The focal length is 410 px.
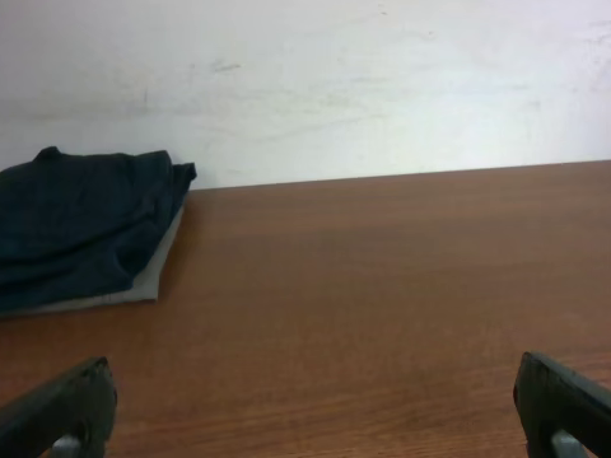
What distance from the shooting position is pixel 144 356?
33.3 centimetres

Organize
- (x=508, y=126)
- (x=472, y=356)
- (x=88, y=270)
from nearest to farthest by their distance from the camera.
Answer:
(x=472, y=356) → (x=88, y=270) → (x=508, y=126)

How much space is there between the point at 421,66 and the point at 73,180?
0.475 meters

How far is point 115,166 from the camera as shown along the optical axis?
0.539 meters

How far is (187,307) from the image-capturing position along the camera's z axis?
15.13 inches

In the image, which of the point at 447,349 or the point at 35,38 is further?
the point at 35,38

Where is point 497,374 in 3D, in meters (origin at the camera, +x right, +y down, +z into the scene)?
(0.142, 0.108, 0.300)

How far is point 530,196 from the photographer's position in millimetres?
550

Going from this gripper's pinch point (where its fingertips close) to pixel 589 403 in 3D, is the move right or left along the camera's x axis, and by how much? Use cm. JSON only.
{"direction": "right", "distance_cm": 4.7}

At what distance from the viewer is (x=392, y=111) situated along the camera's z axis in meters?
0.585

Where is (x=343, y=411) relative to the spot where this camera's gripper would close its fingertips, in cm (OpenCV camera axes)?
(2.4, 9.1, 18.6)

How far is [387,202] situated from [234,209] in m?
0.205

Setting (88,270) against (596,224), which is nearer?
(88,270)

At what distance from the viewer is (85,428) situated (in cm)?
8.5

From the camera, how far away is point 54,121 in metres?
0.553

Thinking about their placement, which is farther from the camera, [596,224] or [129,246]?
[596,224]

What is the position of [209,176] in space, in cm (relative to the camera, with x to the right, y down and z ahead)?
(-13.9, -7.7, 60.7)

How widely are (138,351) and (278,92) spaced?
37.3cm

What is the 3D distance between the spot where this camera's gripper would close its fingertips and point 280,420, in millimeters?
206

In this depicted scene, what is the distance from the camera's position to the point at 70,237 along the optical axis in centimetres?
43.1

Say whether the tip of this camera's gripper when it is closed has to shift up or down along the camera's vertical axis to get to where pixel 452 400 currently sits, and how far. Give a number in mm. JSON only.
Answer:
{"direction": "down", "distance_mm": 86}

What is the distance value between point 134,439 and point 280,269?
0.206 meters

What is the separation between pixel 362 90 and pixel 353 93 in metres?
0.013

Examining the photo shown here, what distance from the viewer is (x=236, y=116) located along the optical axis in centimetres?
56.9

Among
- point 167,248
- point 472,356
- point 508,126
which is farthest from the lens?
point 508,126

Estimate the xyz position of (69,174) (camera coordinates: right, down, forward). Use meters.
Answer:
(-0.293, -0.067, 0.521)

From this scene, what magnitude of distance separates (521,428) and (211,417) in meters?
0.205
